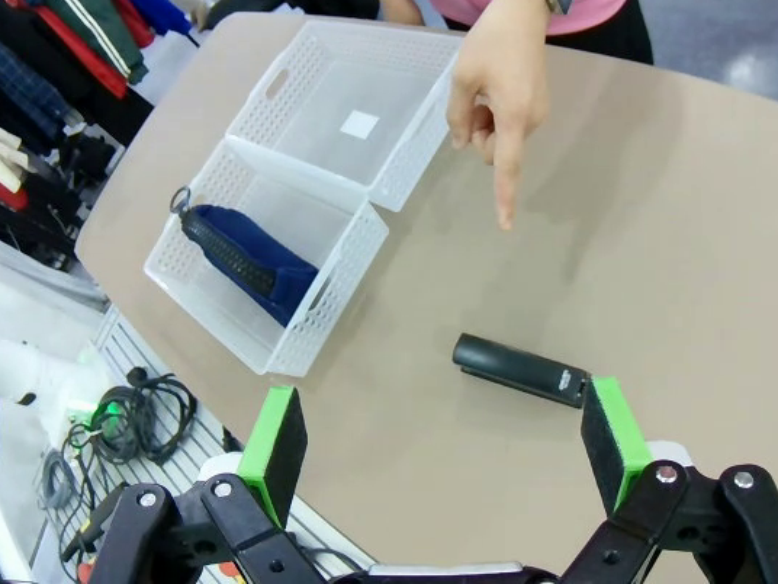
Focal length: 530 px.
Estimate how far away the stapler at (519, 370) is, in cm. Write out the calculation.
Real size ≈ 3.3 cm
Edge pixels: (514, 389), (525, 351)
Size in the image = √((525 - 514)² + (389 - 351)²) = 40 px
Distance from the camera = focal length · real size / size in the image = 530 · 3.3 / 40 = 43.7 cm
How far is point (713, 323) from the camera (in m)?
0.415
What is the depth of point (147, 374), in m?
0.854
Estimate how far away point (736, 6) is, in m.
1.562
